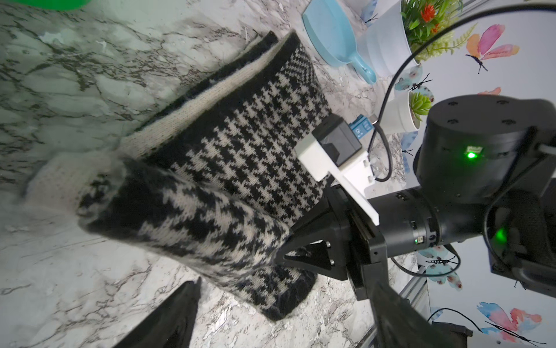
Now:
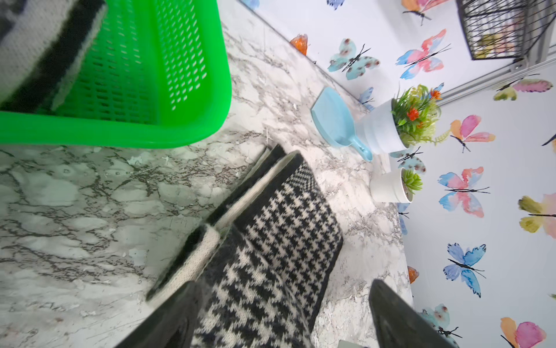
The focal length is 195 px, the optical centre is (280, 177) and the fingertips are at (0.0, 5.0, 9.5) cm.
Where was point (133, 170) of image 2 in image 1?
[51, 51]
